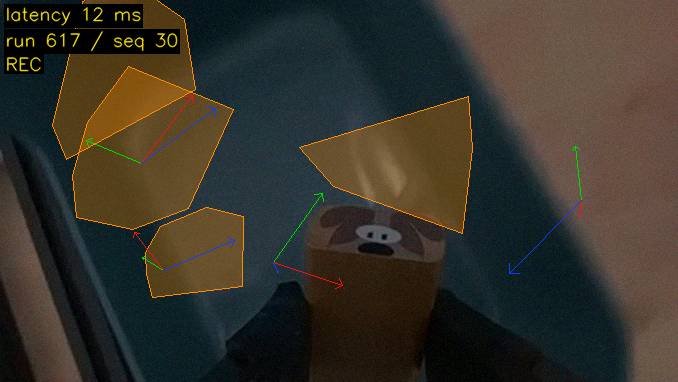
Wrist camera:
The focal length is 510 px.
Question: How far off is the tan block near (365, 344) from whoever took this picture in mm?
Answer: 101

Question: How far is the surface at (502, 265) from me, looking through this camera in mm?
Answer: 201

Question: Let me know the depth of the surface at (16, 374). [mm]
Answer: 222

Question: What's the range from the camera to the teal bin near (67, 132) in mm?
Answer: 214

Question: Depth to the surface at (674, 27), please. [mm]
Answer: 229

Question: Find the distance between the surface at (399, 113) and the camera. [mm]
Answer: 229

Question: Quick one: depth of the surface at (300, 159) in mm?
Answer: 236

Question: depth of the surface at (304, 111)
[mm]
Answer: 240

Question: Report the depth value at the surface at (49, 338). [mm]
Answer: 232

